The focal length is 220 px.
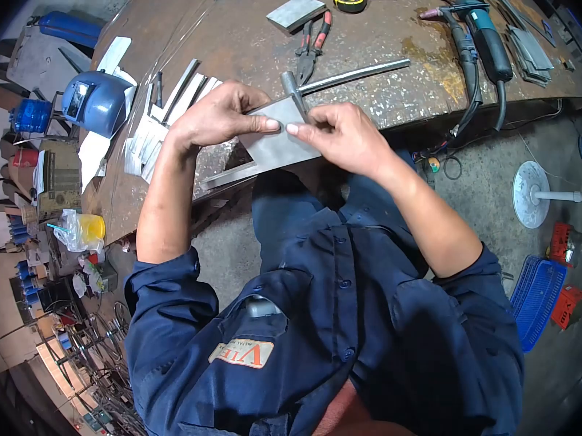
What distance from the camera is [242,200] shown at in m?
1.149

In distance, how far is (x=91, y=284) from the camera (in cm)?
142.6

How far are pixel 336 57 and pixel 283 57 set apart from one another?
0.102 meters

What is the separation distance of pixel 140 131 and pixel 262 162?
359 millimetres

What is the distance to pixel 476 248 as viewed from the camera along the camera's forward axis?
0.774 feet

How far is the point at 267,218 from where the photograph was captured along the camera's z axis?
2.015 feet

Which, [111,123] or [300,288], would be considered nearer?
[300,288]

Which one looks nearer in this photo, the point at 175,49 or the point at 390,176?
the point at 390,176

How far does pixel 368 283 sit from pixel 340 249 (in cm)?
8.3

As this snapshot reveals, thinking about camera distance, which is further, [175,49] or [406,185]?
[175,49]

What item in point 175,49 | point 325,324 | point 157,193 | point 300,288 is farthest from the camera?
point 175,49

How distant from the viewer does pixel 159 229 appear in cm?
27.0

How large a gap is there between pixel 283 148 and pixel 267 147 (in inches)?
0.90

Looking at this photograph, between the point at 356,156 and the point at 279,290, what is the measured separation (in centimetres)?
18.8

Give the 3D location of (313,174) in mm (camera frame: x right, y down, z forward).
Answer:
(101, -197, 995)

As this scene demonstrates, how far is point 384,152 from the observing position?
234mm

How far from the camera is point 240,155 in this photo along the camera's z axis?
1.301ft

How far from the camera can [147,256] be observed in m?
0.274

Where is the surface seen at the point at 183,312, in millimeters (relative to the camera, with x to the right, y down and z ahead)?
(-139, 122, 248)

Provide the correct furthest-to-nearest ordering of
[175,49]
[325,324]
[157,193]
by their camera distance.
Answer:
[175,49] > [157,193] > [325,324]

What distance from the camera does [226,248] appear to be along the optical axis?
120.4 centimetres

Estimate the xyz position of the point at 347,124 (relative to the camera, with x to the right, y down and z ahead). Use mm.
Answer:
(63, -106, 231)

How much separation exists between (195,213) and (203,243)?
0.185 metres
